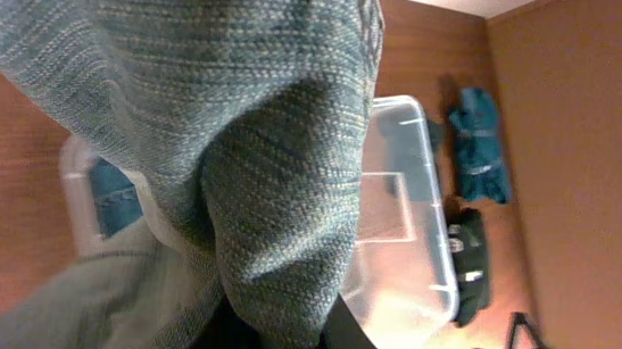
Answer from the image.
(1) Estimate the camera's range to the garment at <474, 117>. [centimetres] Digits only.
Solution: 71.4
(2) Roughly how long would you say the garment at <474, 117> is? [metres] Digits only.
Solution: 0.219
